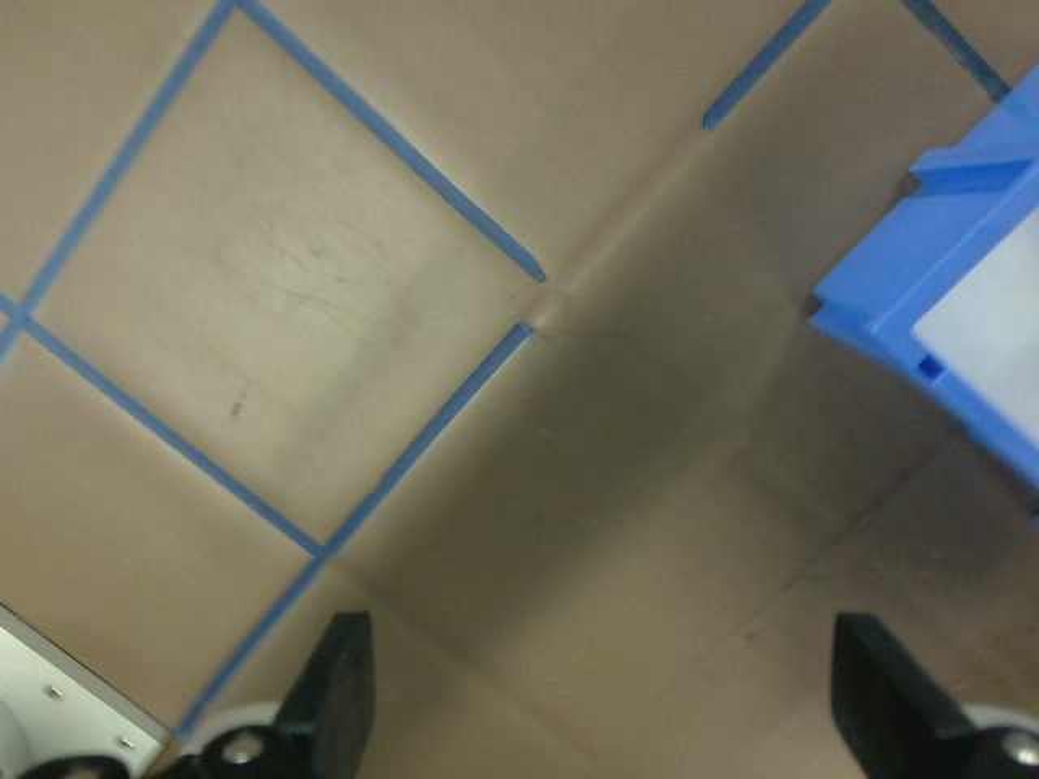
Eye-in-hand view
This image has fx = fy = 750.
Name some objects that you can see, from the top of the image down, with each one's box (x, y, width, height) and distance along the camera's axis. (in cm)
blue plastic bin: [813, 68, 226, 420]; 35.6 cm
white metal plate: [0, 609, 169, 167]; 53.9 cm

